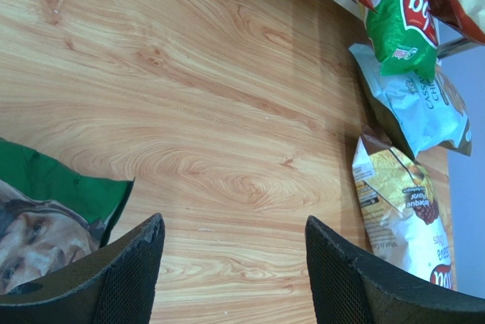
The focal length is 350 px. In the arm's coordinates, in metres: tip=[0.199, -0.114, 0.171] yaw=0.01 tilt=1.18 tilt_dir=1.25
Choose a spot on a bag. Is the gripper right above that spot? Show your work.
Bag: at (419, 109)
Where the gripper would land: (102, 232)
Offset right in the picture ≈ 0.396 m
Offset up in the picture ≈ 0.182 m
Picture right, in the arm's axes = (cos(yaw), sin(yaw)) = (cos(0.01), sin(0.01)) = (1.000, 0.010)
Picture up, in the arm's axes = (-sin(yaw), cos(yaw)) = (-0.010, 1.000)
Move = offset right × picture right + offset up × picture up = 0.396 × (1.000, 0.010) + 0.182 × (-0.010, 1.000) = (0.394, 0.186) m
New position = tip + move = (0.199, -0.114) + (0.394, 0.186) = (0.593, 0.072) m
Distance to move = √(0.394² + 0.186²) = 0.436 m
Lined up (within 0.02 m)? 0.436 ≥ 0.02, so no
